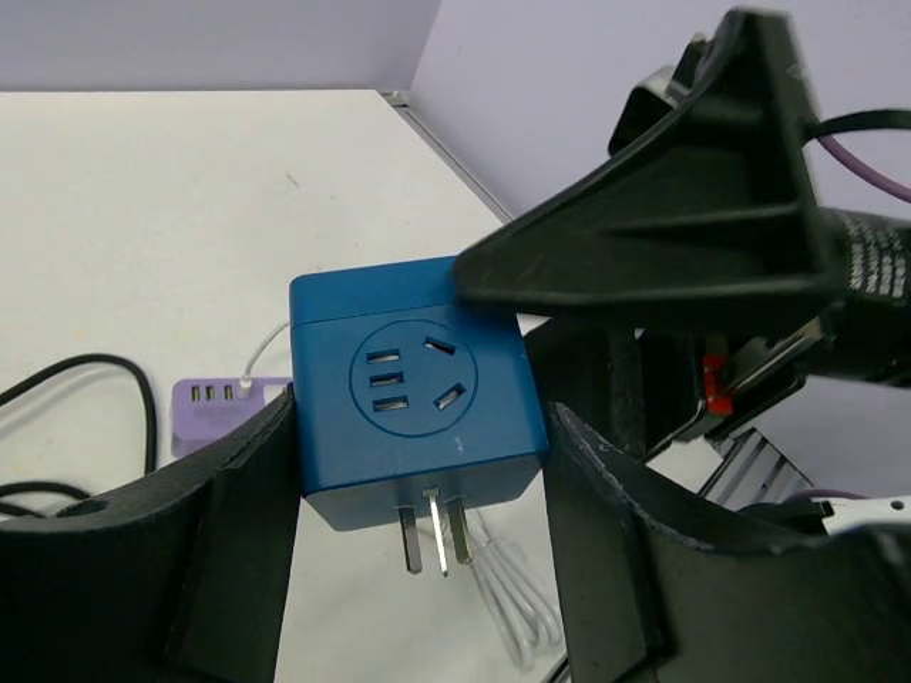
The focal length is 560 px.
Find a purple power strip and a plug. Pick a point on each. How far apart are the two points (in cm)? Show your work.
Purple power strip: at (209, 409), depth ≈ 38.7 cm
Plug: at (422, 420), depth ≈ 13.0 cm
Gap in the image plane ≈ 16.5 cm
Depth gap = 38.7 − 13.0 = 25.7 cm
Distance = √(gap in the image plane² + depth gap²) = √(16.5² + 25.7²) = 30.5 cm
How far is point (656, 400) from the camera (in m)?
0.201
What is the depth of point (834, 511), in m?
0.376
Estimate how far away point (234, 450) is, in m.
0.104
